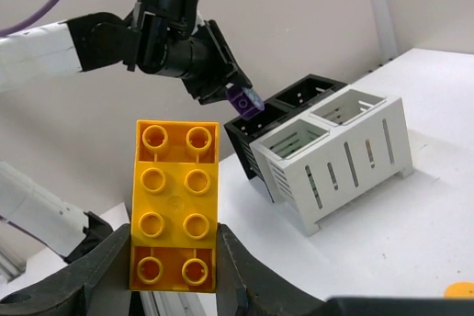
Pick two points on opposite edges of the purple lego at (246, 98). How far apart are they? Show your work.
Actual size ≈ 3.8 cm
Opposite edges: (235, 107), (255, 92)
Size in the image = √((255 − 235)² + (107 − 92)²) = 25 px
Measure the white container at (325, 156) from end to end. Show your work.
Actual size ≈ 22.4 cm
Opposite edges: (271, 194), (403, 115)
Size in the image = √((403 − 271)² + (194 − 115)²) = 154 px
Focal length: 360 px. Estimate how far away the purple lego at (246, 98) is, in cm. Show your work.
Distance from the camera = focal length × actual size / size in the image = 360 × 3.8 / 25 = 54.7 cm
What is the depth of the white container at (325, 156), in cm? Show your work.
Distance from the camera = focal length × actual size / size in the image = 360 × 22.4 / 154 = 52.4 cm
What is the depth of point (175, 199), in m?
0.136
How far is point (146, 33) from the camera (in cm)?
41.9
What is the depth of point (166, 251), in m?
0.134
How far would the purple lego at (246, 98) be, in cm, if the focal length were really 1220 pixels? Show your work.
Distance from the camera = focal length × actual size / size in the image = 1220 × 3.8 / 25 = 185.4 cm
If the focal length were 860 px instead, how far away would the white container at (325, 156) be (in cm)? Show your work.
Distance from the camera = focal length × actual size / size in the image = 860 × 22.4 / 154 = 125.1 cm
